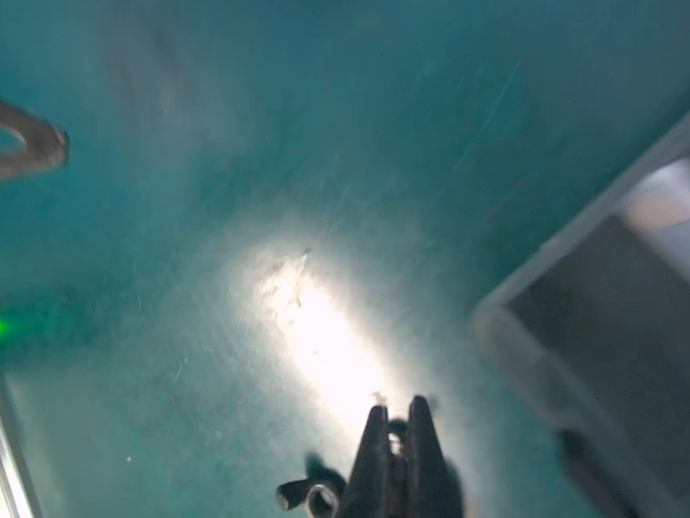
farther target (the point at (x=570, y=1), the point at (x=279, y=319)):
point at (x=279, y=319)
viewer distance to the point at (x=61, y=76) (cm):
26.7
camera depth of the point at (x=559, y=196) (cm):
13.6
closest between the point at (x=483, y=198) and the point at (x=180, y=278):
point at (x=483, y=198)
